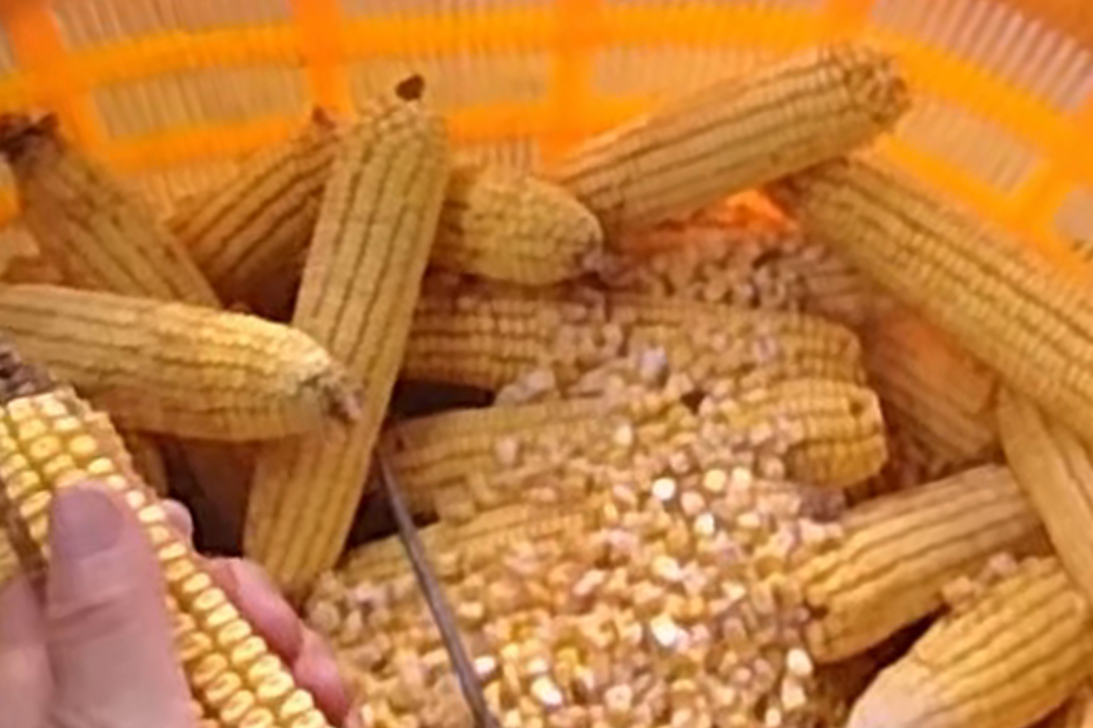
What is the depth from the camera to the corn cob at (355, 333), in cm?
63.7
